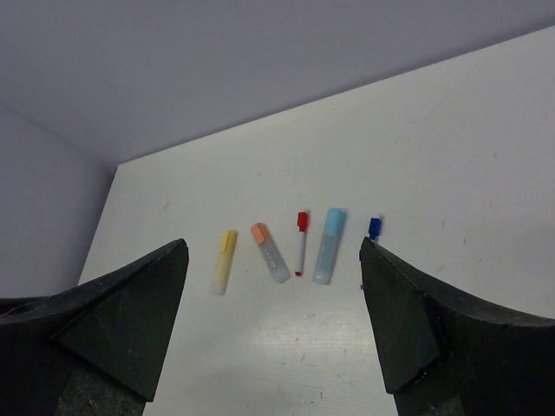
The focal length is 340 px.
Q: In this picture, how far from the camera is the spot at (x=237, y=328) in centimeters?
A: It's about 54.6 cm away.
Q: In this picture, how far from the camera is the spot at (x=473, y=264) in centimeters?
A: It's about 42.0 cm away.
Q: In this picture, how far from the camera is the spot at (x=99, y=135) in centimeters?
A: It's about 84.2 cm away.
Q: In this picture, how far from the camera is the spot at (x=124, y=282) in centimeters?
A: It's about 9.5 cm away.
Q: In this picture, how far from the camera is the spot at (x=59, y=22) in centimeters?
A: It's about 56.8 cm away.
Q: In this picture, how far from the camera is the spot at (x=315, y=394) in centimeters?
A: It's about 44.5 cm away.
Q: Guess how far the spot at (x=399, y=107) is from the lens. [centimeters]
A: 57.4 cm.
